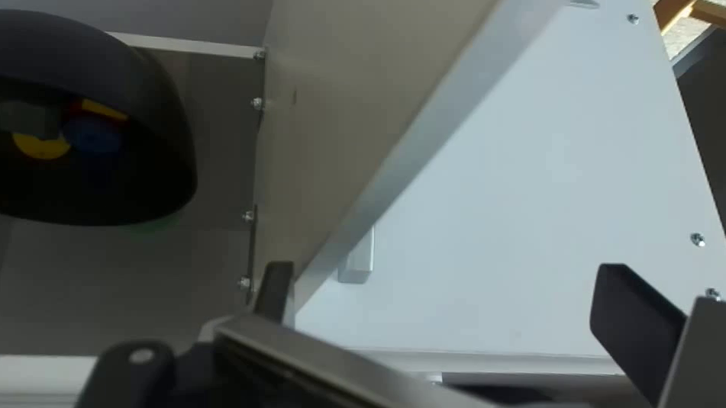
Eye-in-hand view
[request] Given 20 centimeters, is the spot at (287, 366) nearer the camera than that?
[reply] yes
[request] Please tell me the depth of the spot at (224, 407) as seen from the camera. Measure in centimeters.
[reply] roughly 10.6 centimeters
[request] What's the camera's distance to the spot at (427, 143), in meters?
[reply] roughly 0.120 meters
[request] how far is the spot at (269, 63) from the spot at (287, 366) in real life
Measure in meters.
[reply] roughly 0.260 meters
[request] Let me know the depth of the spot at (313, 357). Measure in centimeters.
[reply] roughly 9.5 centimeters
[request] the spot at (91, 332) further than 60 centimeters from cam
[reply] no
